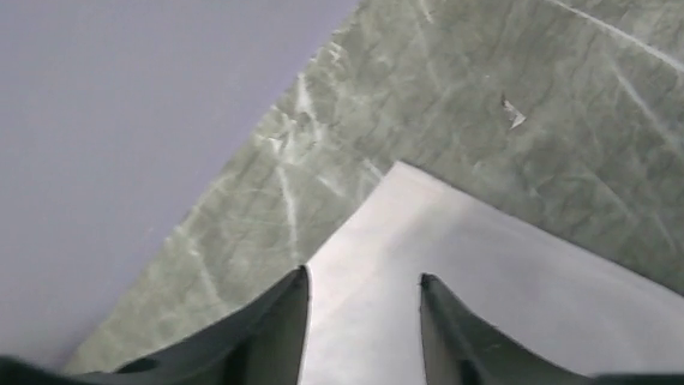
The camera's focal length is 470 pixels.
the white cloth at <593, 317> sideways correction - right: 8.4 centimetres
